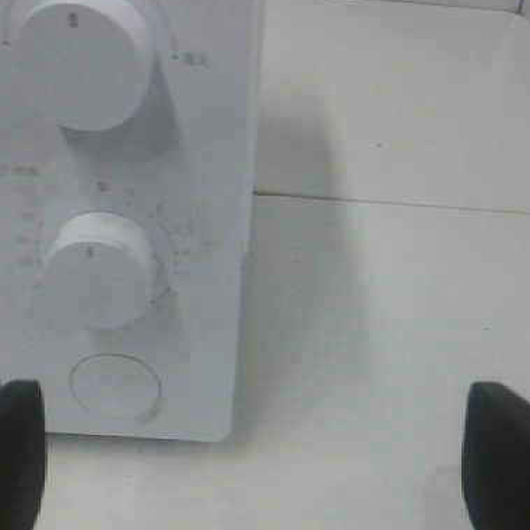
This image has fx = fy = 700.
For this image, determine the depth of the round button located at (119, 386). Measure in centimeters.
around 28.0 cm
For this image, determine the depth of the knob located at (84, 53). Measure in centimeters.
around 18.9 cm
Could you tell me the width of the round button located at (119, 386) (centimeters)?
around 3.5 cm
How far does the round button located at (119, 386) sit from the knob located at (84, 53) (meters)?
around 0.142 m
